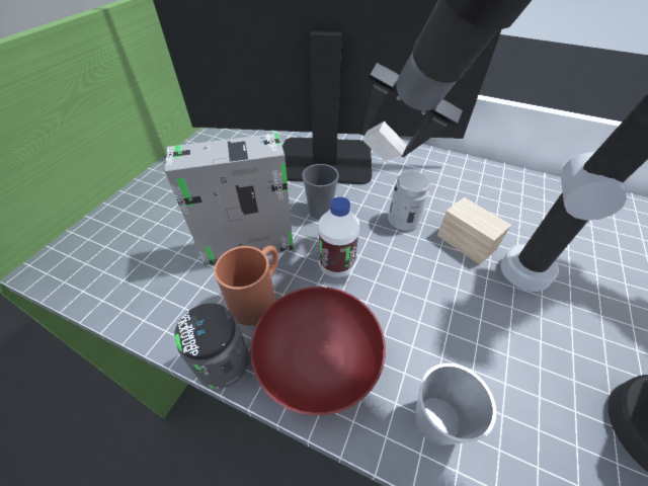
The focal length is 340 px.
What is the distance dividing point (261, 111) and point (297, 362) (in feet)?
1.722

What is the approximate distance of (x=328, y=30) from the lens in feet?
1.971

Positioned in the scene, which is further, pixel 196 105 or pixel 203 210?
pixel 196 105

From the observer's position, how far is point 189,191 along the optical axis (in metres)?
0.481

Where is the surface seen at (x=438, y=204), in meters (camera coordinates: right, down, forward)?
(0.244, -0.083, 0.717)

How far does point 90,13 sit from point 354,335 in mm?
699

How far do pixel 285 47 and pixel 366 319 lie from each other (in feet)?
1.683

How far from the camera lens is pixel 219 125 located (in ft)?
2.489

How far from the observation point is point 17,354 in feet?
4.418

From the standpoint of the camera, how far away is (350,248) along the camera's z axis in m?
0.541

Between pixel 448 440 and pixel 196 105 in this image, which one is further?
pixel 196 105

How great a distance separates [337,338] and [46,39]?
25.74 inches

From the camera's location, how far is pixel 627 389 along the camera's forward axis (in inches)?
17.12

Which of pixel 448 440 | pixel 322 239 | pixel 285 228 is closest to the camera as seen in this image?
pixel 448 440

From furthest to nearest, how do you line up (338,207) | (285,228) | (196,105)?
1. (196,105)
2. (285,228)
3. (338,207)

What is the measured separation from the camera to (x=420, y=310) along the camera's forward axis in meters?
0.547

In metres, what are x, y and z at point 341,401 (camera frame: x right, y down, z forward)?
(0.023, 0.203, 0.433)

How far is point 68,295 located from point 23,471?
100.2 centimetres

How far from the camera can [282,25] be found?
603 mm

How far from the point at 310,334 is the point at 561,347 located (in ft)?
1.239

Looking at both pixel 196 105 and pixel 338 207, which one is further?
pixel 196 105

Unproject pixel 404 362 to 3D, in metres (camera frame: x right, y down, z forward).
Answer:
(0.117, 0.174, 0.490)

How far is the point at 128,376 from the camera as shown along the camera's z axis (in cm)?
95.4
